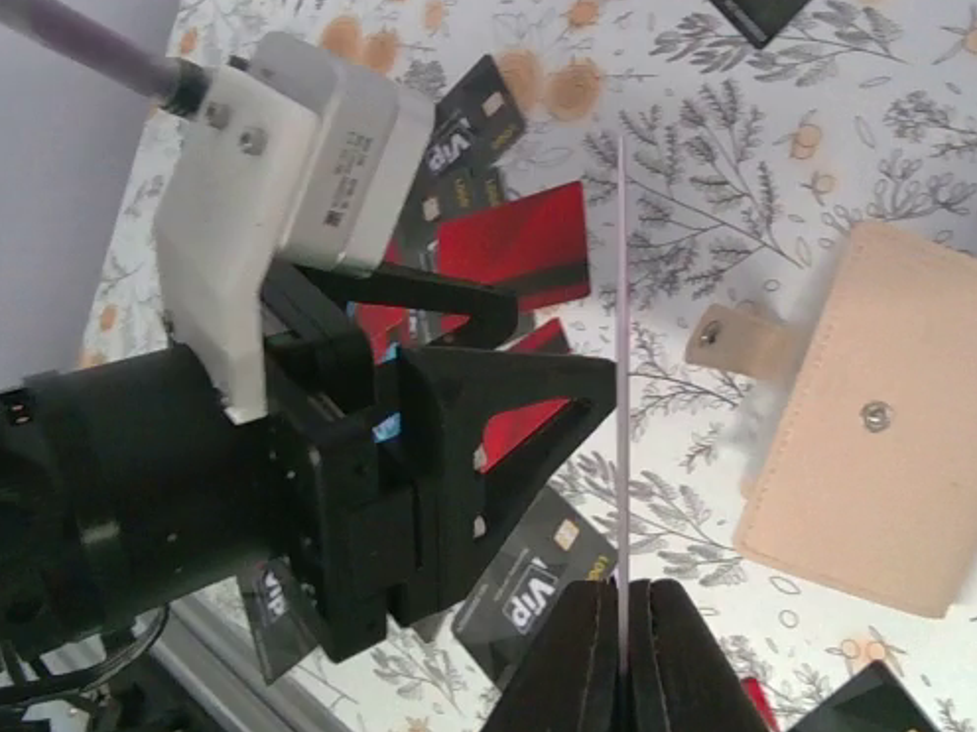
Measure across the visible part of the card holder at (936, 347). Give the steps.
Physical size ≈ 10.3 cm
Edges: (782, 569), (923, 240)
Apparent size = sqrt((923 - 782)^2 + (569 - 240)^2) = 358 px
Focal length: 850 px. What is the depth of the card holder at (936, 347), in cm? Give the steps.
Depth = focal length * physical size / apparent size = 850 * 10.3 / 358 = 24.5 cm
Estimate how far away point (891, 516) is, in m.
0.247
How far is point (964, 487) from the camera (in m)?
0.249
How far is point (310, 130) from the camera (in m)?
0.165
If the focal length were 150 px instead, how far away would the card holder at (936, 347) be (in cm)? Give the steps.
Depth = focal length * physical size / apparent size = 150 * 10.3 / 358 = 4.3 cm
